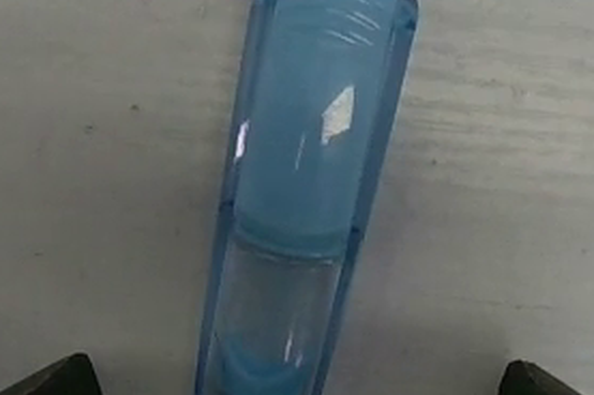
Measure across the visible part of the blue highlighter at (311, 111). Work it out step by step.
Physical size ≈ 2.6 cm
Edge pixels: (236, 98), (390, 126)
Size in pixels = √((390 − 236)² + (126 − 98)²) = 157 px
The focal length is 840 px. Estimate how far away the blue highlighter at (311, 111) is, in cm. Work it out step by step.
Distance from the camera = focal length × physical size / size in pixels = 840 × 2.6 / 157 = 13.9 cm
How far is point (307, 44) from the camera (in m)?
0.131
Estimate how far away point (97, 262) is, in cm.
14.8
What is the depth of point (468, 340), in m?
0.152
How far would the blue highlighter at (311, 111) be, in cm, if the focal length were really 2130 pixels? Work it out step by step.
Distance from the camera = focal length × physical size / size in pixels = 2130 × 2.6 / 157 = 35.3 cm
